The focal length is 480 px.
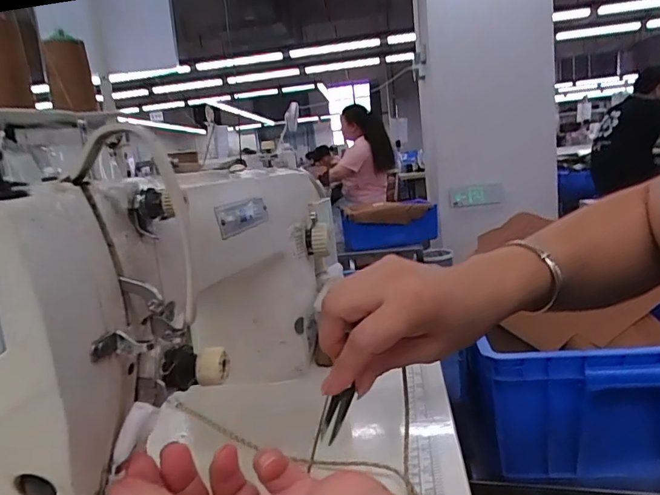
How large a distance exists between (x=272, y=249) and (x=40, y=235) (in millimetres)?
296

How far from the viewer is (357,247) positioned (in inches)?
91.49

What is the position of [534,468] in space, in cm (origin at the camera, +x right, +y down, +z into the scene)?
(28.8, 31.1, 68.2)

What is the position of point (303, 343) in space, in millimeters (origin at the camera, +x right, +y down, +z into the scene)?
(-28, 101, 508)

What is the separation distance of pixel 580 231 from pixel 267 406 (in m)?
0.337

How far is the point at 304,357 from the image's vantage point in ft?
1.671

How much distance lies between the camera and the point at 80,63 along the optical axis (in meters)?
0.628

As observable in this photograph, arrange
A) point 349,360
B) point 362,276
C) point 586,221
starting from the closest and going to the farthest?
point 349,360, point 362,276, point 586,221

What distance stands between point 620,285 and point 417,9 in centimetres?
249.5

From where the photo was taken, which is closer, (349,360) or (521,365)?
(349,360)

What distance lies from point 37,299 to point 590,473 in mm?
741

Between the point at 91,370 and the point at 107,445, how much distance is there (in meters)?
0.048

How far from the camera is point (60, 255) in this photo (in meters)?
0.192

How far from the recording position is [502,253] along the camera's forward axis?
1.220ft

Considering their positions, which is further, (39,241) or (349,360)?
(349,360)

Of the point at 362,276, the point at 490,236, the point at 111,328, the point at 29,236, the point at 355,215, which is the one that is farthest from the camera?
the point at 355,215

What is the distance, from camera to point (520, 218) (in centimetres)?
101.3

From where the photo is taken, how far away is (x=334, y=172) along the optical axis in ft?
8.754

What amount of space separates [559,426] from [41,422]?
0.670 metres

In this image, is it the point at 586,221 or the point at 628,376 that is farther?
the point at 628,376

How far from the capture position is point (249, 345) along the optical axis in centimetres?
48.8

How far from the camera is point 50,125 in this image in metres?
0.575

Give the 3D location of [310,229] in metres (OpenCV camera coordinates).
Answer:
(-0.022, -0.021, 0.561)
